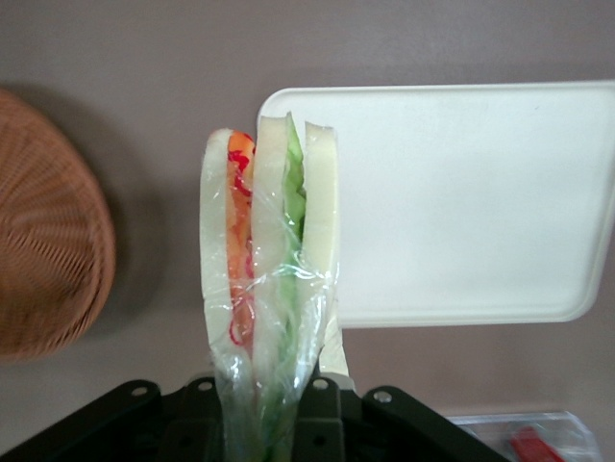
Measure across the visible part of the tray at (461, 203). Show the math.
Actual size ≈ 27.0 cm
Edges: (436, 86), (442, 325)
Size in the image = √((442 − 436)² + (325 − 86)²) = 239 px
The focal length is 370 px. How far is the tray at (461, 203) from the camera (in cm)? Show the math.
Distance = focal length × actual size / size in the image = 370 × 27.0 / 239 = 41.8 cm
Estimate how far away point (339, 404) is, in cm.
10.8
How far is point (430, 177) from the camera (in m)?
0.393
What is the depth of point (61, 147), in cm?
33.0
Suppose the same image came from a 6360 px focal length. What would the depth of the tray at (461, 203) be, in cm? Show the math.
Distance = focal length × actual size / size in the image = 6360 × 27.0 / 239 = 718.5 cm
